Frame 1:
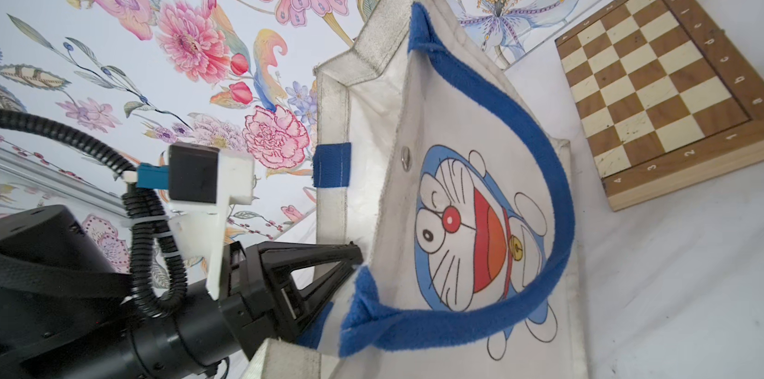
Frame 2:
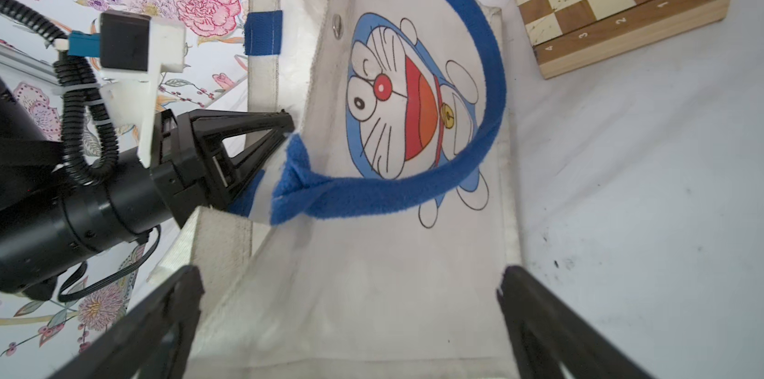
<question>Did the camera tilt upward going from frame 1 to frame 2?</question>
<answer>No.</answer>
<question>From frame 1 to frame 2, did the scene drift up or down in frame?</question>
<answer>Up.</answer>
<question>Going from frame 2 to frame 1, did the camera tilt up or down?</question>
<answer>Up.</answer>
